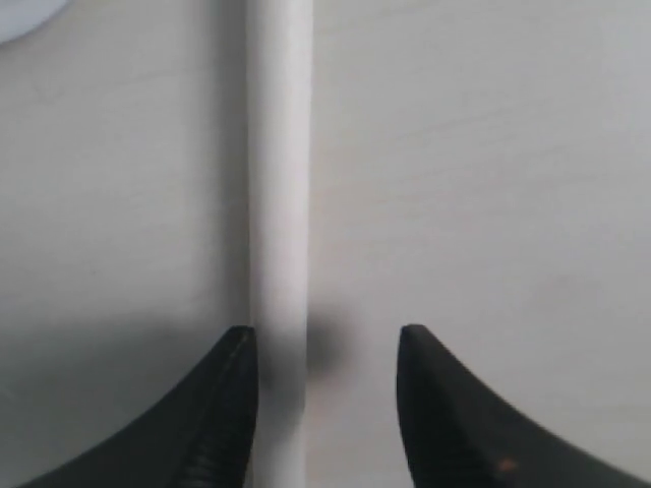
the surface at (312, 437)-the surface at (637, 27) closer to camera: surface at (637, 27)
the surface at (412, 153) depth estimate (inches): 5
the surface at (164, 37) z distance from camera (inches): 5
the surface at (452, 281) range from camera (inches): 5
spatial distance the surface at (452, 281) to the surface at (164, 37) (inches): 4
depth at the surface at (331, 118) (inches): 5
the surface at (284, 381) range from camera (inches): 5
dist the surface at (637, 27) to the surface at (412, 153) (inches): 2
